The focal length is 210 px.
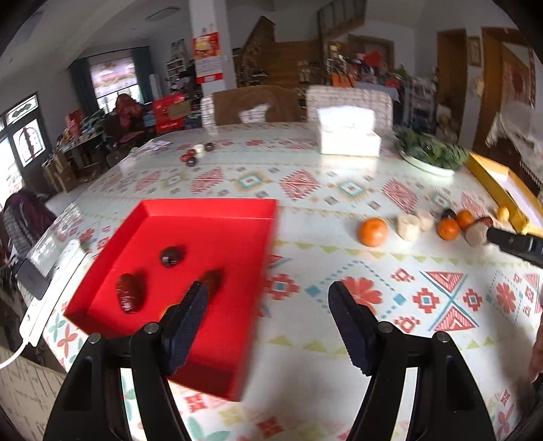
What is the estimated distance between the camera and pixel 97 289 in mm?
210

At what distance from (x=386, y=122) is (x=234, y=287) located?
39.23 inches

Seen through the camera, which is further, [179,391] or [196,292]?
[179,391]

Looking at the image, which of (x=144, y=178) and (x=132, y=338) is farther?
(x=144, y=178)

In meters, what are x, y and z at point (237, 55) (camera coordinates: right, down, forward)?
(-0.552, -2.737, 2.708)

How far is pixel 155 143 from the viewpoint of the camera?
0.733m

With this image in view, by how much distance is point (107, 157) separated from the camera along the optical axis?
2636mm

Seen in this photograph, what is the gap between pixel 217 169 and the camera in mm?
450

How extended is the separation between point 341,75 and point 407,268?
8.921 ft

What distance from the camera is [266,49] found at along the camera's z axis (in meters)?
3.163

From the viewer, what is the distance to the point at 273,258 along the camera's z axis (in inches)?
9.78

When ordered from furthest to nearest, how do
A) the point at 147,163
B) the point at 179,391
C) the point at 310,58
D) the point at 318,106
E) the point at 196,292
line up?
the point at 310,58 > the point at 318,106 > the point at 147,163 > the point at 179,391 > the point at 196,292

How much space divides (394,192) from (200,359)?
0.379 m

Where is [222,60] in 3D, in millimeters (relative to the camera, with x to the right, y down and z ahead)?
(-579, -1939, 1997)

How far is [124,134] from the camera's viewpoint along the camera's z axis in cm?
266.2

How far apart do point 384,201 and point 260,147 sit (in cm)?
33.9

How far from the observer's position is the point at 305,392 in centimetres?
13.2

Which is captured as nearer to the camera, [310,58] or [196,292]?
[196,292]

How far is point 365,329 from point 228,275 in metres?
0.183

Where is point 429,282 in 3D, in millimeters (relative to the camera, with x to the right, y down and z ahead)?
(187, 71, 193)

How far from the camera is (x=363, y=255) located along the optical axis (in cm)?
23.7

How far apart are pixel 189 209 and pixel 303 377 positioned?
0.272 m

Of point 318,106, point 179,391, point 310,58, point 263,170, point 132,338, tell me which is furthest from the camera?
point 310,58
